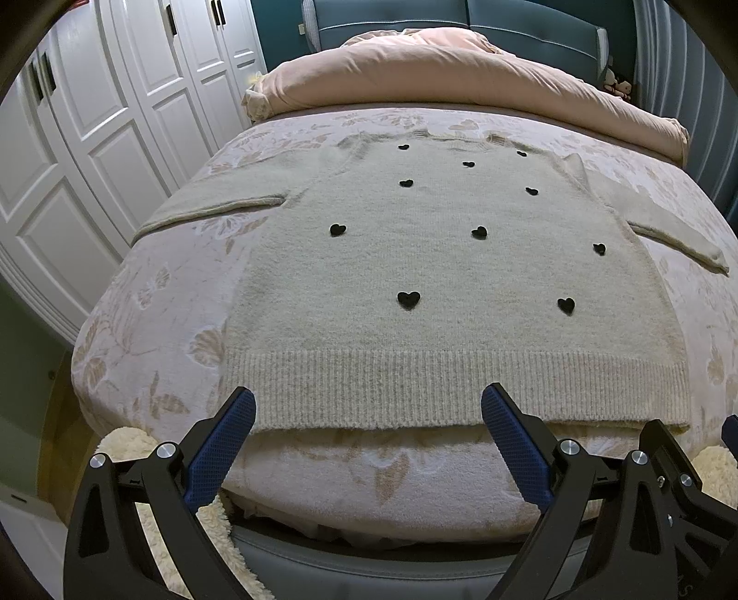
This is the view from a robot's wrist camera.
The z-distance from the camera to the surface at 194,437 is 7.0 cm.
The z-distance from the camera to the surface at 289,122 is 65.7 cm.
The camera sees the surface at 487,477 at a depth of 16.8 cm.
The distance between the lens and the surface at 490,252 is 27.5 cm.
